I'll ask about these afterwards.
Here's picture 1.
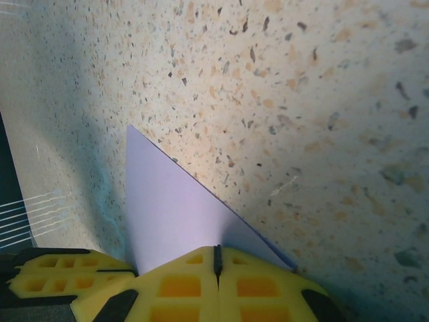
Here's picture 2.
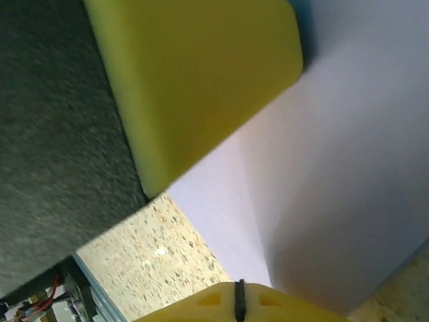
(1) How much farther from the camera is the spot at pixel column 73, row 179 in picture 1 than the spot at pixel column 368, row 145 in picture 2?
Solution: 6 inches
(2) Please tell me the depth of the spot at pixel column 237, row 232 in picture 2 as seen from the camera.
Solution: 4 inches
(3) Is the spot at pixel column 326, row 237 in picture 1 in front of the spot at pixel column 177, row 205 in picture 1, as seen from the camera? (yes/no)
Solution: yes
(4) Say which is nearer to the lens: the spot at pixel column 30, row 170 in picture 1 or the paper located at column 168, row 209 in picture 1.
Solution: the paper located at column 168, row 209 in picture 1
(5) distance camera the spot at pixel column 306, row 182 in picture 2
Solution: 3 inches
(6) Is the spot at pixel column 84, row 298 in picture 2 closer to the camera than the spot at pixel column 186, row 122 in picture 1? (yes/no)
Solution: no
